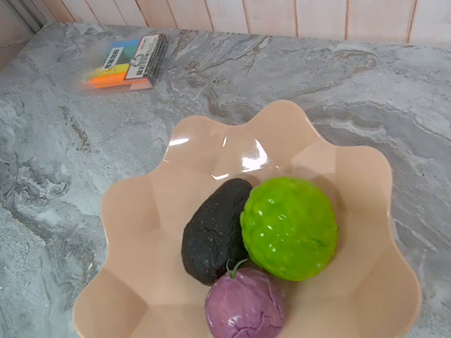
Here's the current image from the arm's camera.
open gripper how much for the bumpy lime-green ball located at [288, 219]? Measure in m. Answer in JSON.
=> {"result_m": 0.070}
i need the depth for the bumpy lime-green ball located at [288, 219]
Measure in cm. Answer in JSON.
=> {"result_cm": 21.9}
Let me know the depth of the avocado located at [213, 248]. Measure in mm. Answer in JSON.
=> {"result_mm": 250}
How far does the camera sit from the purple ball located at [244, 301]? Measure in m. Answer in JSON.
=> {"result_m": 0.218}
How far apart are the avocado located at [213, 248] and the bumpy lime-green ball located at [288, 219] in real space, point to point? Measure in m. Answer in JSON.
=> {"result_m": 0.068}
